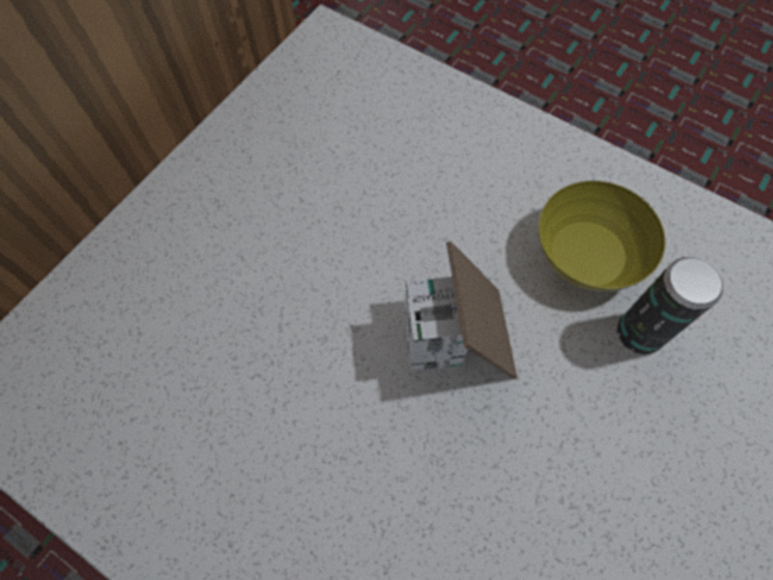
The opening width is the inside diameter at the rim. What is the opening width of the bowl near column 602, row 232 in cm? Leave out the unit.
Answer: 14
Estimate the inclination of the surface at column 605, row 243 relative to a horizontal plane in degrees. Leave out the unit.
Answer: 0
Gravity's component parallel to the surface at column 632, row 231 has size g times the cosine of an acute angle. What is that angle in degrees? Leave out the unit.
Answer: 35
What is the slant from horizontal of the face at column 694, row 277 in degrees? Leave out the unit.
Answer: 0
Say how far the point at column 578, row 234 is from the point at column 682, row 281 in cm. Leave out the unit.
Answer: 19
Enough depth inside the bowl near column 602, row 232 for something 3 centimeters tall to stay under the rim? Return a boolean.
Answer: true
